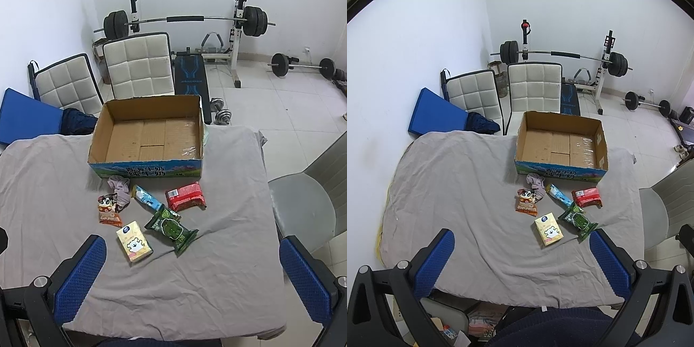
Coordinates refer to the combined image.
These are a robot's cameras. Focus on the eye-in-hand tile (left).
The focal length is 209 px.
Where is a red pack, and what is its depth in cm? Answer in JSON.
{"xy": [186, 197], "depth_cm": 56.6}
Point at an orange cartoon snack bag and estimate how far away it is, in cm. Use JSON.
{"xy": [108, 210], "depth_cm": 55.8}
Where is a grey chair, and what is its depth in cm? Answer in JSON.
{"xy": [339, 184], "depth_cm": 80.6}
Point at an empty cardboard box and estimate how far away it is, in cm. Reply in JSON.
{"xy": [149, 137], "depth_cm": 68.9}
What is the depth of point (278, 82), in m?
1.984
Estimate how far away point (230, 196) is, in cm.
59.3
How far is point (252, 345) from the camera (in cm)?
91.1
